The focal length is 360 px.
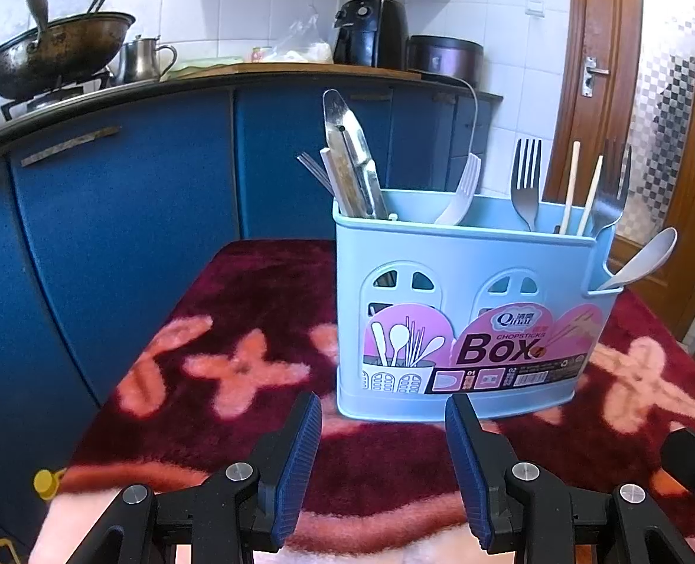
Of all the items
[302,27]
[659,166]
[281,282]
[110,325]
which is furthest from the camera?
[659,166]

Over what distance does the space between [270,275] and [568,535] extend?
1.274ft

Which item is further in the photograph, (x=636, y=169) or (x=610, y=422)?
(x=636, y=169)

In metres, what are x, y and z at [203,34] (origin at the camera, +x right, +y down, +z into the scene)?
(-0.454, -0.749, 0.855)

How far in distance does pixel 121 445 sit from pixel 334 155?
9.09 inches

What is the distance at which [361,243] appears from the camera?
177 mm

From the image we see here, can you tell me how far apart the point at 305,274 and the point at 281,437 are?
0.326m

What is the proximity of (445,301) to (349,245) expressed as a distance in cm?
5.8

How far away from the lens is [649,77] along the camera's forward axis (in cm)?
87.5

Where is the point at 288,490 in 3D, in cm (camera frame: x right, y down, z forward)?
(-1.5, 4.8, 7.4)

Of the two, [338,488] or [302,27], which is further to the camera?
[302,27]

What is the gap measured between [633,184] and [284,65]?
53.99 inches

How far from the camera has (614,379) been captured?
252 mm

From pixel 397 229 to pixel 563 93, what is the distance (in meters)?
1.489

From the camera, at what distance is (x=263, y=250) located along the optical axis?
0.466 meters

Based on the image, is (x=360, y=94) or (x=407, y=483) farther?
(x=360, y=94)

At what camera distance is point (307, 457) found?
95mm

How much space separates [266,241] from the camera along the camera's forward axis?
19.35 inches

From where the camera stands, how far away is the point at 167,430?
0.698 feet

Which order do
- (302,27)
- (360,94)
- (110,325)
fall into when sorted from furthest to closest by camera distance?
1. (302,27)
2. (360,94)
3. (110,325)

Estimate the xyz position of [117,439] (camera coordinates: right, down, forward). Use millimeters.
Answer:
(-163, 103, 199)

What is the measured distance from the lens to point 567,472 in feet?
0.586

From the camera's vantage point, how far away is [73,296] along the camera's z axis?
44.2cm
